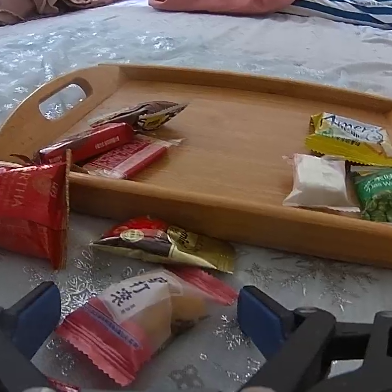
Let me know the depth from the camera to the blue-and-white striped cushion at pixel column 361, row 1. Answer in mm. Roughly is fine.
1070 mm
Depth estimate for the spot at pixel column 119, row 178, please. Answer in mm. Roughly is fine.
228 mm
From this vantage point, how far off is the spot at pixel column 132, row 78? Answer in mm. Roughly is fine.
419 mm
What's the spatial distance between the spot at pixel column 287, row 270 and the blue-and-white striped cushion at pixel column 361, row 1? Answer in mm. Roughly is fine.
1242 mm
